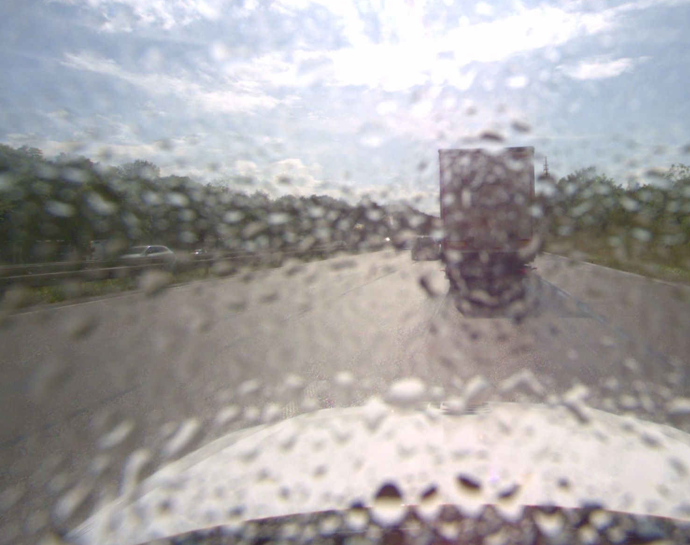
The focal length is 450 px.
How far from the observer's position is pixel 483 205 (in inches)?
451

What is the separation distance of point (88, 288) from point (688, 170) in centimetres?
3531

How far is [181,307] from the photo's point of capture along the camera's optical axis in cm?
1127

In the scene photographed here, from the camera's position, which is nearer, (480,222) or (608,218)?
(480,222)

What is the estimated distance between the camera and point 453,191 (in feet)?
38.2

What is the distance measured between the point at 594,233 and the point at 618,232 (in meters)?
6.86

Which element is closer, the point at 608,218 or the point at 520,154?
the point at 520,154

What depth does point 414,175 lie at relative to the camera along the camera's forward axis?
1209cm

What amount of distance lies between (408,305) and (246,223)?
246 ft

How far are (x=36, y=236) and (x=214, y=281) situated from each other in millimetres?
47662

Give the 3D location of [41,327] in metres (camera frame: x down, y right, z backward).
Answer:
(0.90, -5.15, -9.56)

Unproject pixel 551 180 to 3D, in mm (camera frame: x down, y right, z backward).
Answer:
(-2286, 5266, -10603)

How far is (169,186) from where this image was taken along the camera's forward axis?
7329 cm

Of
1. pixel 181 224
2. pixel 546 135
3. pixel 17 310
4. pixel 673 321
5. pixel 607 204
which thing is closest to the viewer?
pixel 673 321

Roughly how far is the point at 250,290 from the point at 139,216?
47.9 meters

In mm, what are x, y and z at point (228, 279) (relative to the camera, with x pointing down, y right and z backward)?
(175, -4037, -18283)

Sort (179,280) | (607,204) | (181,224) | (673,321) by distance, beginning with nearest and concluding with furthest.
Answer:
1. (673,321)
2. (179,280)
3. (607,204)
4. (181,224)

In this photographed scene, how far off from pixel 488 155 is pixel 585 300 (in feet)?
14.6

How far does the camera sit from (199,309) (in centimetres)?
1085

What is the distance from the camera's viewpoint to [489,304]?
9.52m

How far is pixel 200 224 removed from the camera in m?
78.4

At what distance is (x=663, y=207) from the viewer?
30.5m

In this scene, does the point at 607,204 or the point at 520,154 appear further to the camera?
the point at 607,204
